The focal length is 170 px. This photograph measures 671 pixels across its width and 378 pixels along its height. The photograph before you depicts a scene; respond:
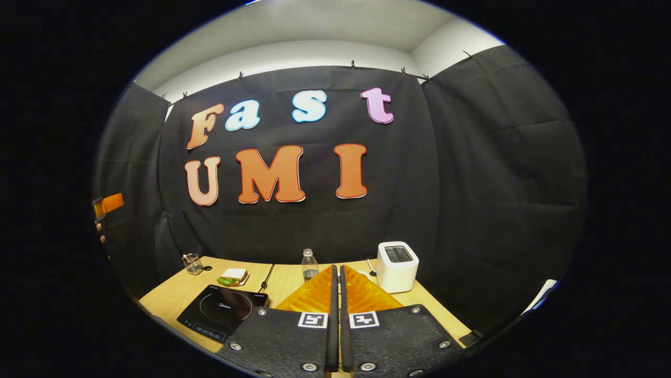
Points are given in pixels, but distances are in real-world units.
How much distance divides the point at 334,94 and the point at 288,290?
1116 mm

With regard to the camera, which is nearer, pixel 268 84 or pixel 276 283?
pixel 276 283

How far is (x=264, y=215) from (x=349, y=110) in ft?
2.521

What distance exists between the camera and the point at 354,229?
2.747 ft

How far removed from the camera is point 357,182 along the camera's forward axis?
82.6 centimetres

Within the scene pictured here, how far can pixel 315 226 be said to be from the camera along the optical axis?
2.687ft

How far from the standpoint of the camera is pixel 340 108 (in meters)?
0.805

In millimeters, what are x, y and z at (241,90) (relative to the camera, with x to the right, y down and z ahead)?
(-577, -715, 709)

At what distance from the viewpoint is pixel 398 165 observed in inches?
33.17

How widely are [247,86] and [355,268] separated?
1.294 metres

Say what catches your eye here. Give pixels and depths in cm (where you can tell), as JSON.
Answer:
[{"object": "cable", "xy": [264, 282]}, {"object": "small glass jar", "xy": [192, 262]}, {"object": "white toaster", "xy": [397, 265], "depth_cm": 46.5}, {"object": "water bottle", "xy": [309, 264]}]

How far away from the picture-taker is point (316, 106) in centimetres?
79.3

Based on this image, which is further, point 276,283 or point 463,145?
point 463,145

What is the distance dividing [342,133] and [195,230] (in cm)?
101.3

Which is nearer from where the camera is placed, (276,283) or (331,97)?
(276,283)

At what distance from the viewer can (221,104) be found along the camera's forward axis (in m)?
0.676

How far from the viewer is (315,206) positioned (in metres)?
0.814

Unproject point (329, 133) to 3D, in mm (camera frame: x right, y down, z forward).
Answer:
(-33, -344, 800)
